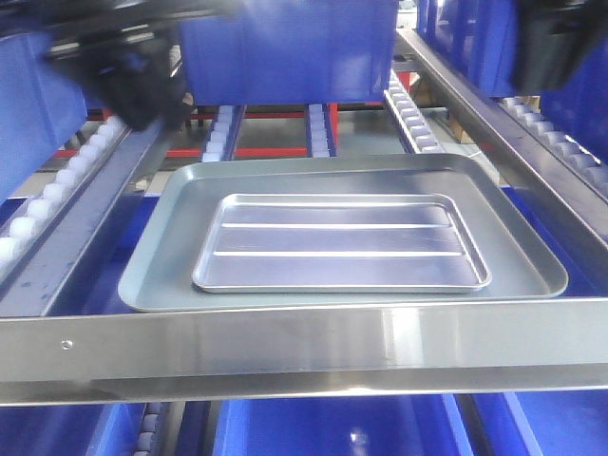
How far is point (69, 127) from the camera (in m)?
0.663
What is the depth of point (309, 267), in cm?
40.0
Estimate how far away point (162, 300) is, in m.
0.374
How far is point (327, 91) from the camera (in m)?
0.761
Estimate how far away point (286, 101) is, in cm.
77.1
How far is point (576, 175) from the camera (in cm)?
57.9
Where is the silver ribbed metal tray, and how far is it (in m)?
(251, 242), 0.433 m
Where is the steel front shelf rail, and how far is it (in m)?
(418, 348), 0.354 m
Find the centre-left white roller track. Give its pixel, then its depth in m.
(220, 142), 0.674 m
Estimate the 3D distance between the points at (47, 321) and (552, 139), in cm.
66.1
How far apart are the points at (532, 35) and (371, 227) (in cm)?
21.5
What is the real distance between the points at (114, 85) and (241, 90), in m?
0.487
